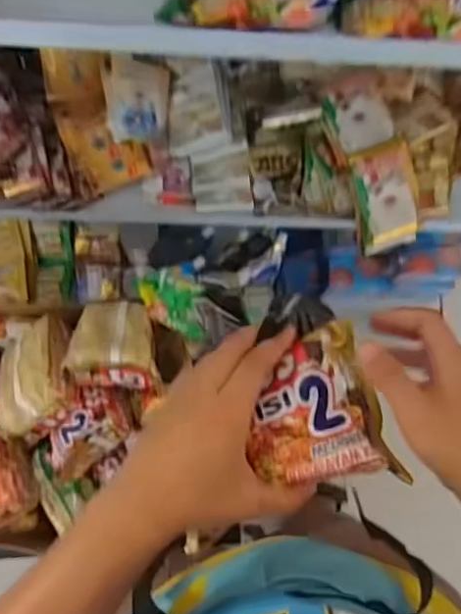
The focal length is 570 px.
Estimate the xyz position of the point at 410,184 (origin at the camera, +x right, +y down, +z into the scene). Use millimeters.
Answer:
(258, -169, 832)

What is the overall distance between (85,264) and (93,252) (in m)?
0.033

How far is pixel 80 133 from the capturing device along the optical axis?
0.850 m

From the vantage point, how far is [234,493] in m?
0.330

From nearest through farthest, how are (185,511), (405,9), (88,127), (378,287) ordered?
(185,511), (405,9), (88,127), (378,287)

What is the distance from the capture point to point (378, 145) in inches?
32.89

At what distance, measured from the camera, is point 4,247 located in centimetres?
119.6

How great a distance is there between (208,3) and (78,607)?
0.451 meters

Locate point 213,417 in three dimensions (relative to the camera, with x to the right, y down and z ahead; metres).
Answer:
(-0.010, 0.068, 0.340)

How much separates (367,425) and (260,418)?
0.073 m

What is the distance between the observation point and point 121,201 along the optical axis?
88.8cm

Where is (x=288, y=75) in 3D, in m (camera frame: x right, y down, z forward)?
(0.086, -0.328, 0.874)

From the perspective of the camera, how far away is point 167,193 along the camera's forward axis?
88.9 centimetres

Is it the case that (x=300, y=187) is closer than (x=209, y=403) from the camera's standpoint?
No

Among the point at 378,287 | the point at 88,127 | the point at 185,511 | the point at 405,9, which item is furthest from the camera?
the point at 378,287

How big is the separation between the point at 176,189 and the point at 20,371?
367 millimetres

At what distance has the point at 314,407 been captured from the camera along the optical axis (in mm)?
365

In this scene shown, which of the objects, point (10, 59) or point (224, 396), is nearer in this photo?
point (224, 396)

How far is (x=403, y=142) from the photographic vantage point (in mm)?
839

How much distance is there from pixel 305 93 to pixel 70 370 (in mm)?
524

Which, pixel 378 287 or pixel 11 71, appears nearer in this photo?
pixel 11 71

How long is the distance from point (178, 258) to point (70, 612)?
35.15 inches

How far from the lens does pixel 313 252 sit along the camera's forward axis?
1.229 meters
